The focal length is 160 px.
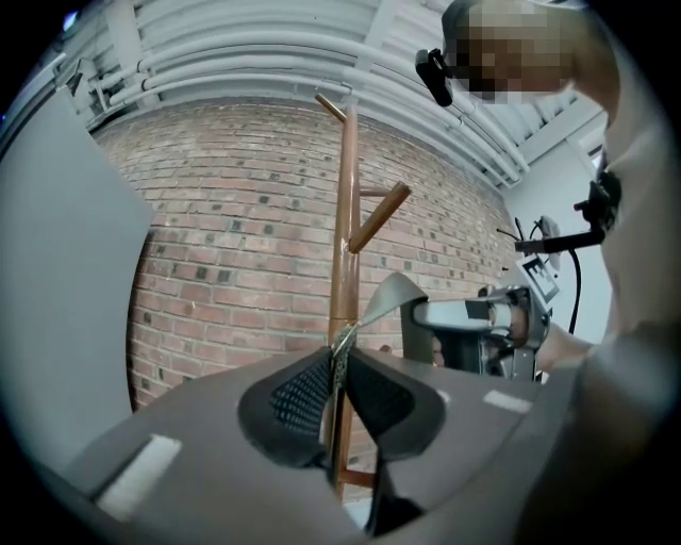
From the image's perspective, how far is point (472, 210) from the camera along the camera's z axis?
36.29 inches

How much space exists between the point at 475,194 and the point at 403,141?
0.74m

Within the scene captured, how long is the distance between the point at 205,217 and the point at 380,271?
0.66 metres

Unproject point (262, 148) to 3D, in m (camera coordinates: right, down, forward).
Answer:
(-0.347, -0.552, 0.574)

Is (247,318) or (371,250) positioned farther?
(371,250)

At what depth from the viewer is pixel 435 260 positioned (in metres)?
0.67

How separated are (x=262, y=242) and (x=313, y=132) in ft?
2.20

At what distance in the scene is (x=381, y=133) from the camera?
84.3cm

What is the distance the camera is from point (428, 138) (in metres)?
1.01

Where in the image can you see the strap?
[391,294]

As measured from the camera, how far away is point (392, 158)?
2.572 ft

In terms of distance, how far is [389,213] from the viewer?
0.15 metres

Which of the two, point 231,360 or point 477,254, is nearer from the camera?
point 231,360

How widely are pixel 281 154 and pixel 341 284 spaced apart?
71.8 cm

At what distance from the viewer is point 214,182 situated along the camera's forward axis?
0.48 metres

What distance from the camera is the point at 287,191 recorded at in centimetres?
55.3

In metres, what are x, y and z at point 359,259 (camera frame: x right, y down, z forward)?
(0.023, -0.014, 0.186)

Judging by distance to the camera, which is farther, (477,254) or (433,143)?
(433,143)
